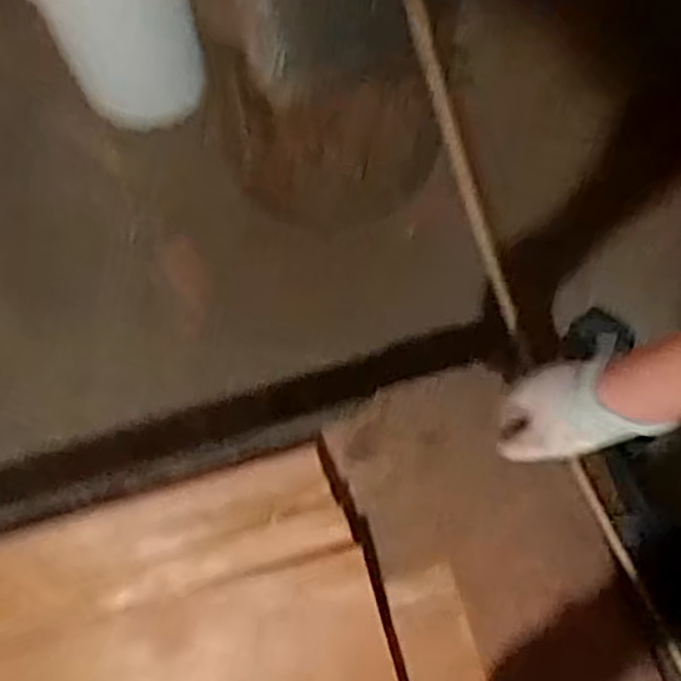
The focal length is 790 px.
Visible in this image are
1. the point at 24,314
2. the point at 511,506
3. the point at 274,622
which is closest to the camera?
the point at 274,622

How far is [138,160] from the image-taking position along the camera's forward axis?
4.017ft

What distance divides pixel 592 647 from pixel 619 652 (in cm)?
2.6

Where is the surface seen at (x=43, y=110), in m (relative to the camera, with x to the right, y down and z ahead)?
(-0.414, -0.308, 1.184)

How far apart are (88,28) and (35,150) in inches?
7.02

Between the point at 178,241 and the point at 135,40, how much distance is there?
9.84 inches

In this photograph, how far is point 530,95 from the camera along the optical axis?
1.25 meters

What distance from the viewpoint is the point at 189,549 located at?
0.76 meters

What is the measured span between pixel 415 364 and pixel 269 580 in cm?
40.0

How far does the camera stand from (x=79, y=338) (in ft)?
3.85

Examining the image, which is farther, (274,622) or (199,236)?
(199,236)

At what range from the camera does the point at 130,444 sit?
1.00 meters

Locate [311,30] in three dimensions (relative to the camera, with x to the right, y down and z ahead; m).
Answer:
(-0.027, -0.282, 0.820)

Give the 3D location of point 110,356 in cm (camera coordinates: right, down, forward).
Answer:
(-33.9, 2.9, 118.3)

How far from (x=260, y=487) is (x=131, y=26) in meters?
0.65

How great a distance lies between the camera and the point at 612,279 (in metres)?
1.07

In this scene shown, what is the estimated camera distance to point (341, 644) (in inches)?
28.38

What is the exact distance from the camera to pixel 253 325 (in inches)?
47.15

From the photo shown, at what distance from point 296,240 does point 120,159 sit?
0.959 ft

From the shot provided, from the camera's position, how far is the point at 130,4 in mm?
1076

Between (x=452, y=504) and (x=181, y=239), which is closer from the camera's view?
(x=452, y=504)

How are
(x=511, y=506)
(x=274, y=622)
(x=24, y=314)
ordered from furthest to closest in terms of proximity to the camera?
1. (x=24, y=314)
2. (x=511, y=506)
3. (x=274, y=622)

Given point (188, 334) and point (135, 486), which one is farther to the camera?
point (188, 334)
